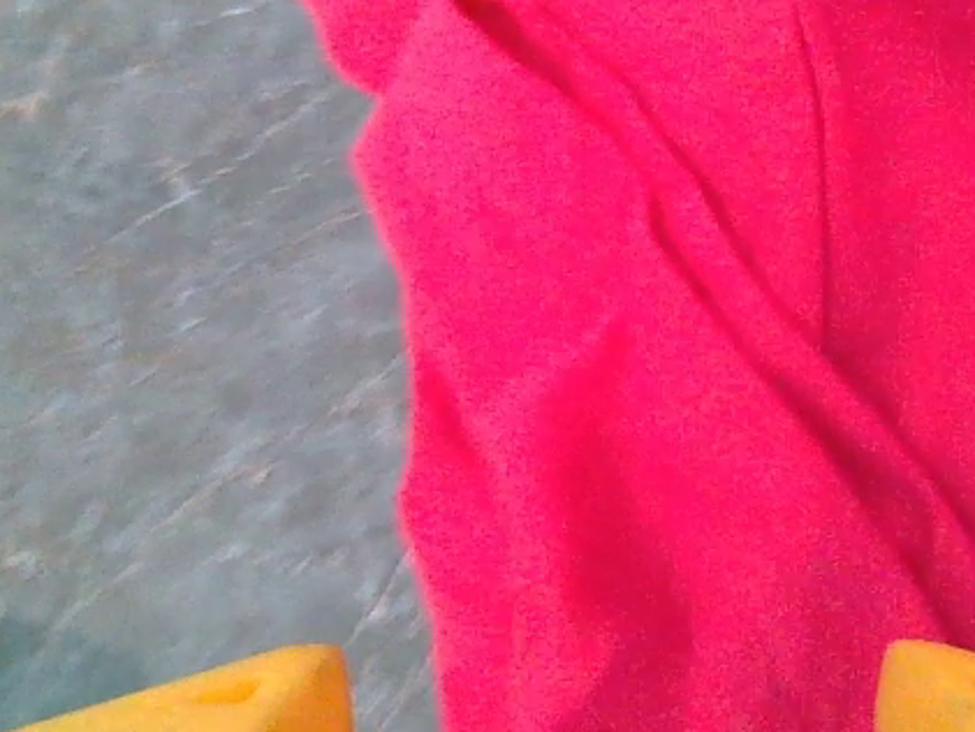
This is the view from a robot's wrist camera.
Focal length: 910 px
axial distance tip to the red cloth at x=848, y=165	2.6 inches
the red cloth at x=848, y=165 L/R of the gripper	right
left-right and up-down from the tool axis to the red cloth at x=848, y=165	1.4 inches right; 1.5 inches up
